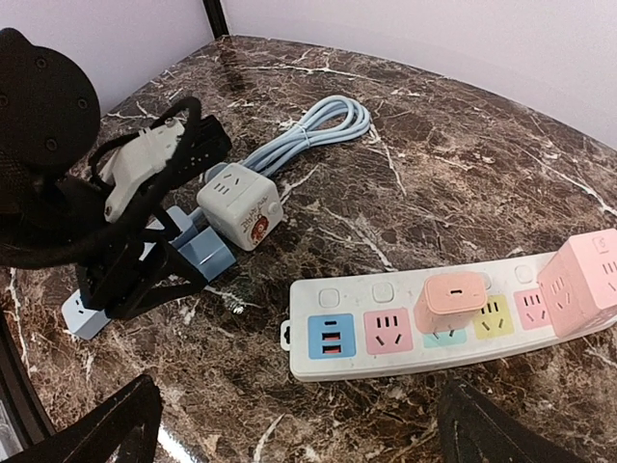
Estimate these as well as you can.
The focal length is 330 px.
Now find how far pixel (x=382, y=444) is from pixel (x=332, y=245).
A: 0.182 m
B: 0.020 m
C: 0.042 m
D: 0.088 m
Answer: A
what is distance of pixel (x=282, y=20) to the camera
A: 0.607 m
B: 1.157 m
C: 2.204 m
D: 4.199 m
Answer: A
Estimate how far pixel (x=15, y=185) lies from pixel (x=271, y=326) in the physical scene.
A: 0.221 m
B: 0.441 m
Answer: A
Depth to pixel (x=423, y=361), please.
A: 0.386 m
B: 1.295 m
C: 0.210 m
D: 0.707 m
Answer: C
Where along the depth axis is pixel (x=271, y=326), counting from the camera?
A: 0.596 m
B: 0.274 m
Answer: B
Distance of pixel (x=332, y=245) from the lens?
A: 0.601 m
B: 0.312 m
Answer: B
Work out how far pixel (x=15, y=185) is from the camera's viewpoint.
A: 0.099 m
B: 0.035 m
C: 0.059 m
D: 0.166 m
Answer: A
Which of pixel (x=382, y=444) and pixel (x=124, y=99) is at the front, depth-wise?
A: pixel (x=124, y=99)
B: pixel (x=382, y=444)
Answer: B
